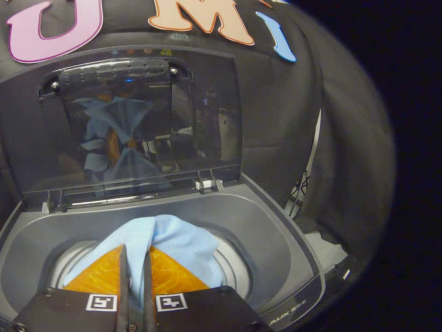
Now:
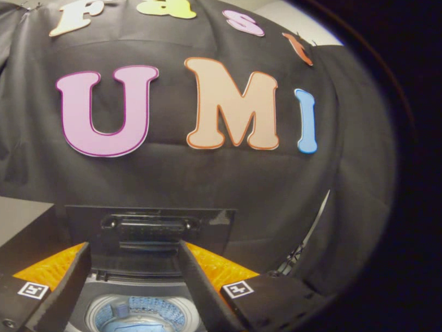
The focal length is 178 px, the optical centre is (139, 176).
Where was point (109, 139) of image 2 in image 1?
[60, 40]
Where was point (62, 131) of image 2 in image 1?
[9, 52]
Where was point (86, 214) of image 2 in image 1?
[20, 89]
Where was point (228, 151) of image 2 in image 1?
[200, 39]
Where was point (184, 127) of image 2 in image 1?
[143, 16]
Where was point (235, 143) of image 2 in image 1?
[206, 30]
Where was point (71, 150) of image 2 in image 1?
[18, 65]
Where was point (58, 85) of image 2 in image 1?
[8, 21]
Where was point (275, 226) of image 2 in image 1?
[279, 134]
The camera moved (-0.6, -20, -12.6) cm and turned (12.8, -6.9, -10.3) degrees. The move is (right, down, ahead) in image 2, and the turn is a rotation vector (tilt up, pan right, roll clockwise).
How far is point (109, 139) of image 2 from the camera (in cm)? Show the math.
In image 1: (60, 40)
Lens distortion: too large to triangulate
Depth ≈ 47.9 cm
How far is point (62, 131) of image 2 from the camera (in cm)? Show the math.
In image 1: (9, 52)
Lens distortion: too large to triangulate
Depth ≈ 48.7 cm
